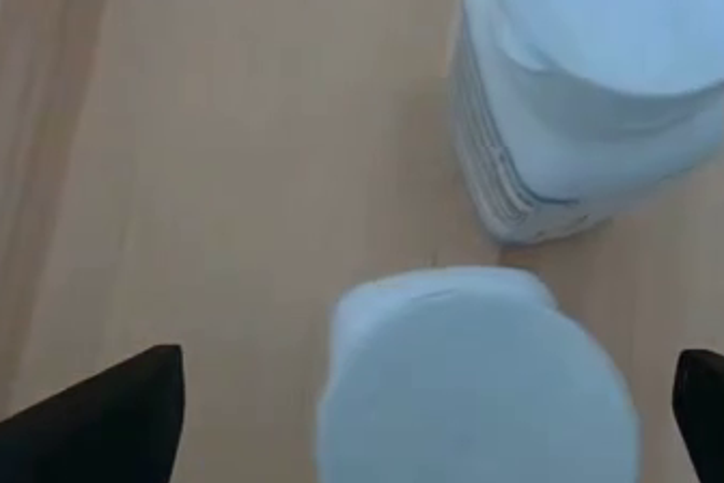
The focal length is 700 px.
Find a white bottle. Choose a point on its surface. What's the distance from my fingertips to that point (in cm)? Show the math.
Where the fingertips would meet: at (446, 387), depth: about 11.0 cm
White bottle: at (477, 445), depth: about 8.3 cm
Ahead = object depth - fingertip depth = 8.3 - 11.0 = -2.7 cm
Right of the fingertips: about 0.1 cm
Down from the fingertips: about 0.2 cm
Straight-line distance = sqrt(ahead^2 + right^2 + down^2) = sqrt((-2.7)^2 + 0.1^2 + 0.2^2) = 2.7 cm
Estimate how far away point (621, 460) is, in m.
0.082
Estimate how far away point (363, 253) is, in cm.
16.9
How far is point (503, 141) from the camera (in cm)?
11.4
